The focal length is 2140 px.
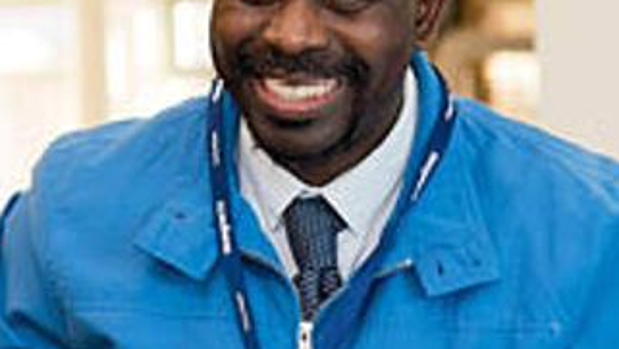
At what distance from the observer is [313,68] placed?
1689 millimetres

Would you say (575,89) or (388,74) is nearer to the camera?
(388,74)

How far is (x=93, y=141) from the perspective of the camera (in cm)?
194

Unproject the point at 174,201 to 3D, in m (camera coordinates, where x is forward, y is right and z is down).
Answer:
(1.84, -0.12, 0.02)

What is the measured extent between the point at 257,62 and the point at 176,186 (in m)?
0.19

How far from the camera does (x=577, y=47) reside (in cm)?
363

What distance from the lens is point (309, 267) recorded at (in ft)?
5.87

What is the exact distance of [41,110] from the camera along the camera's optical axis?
16868mm

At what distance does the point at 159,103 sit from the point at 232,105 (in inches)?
568

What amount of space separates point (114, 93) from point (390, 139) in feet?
47.7

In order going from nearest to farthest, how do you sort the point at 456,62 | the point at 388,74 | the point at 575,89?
the point at 388,74 < the point at 575,89 < the point at 456,62

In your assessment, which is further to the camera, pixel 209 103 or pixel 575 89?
pixel 575 89

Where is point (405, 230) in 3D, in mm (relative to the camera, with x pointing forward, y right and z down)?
(1751, 79, 46)

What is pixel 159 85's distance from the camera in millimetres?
16478

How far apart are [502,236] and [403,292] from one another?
0.31ft

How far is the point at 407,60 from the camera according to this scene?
1.75 meters

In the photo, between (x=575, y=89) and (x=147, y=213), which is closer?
(x=147, y=213)

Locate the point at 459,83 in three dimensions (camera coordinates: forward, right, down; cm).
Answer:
(556, 39, -23)

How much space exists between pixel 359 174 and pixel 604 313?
23 centimetres

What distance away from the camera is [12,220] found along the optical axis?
194 cm

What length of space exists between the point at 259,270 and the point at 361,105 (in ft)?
0.55

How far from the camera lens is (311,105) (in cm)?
171

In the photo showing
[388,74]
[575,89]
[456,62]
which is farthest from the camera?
[456,62]
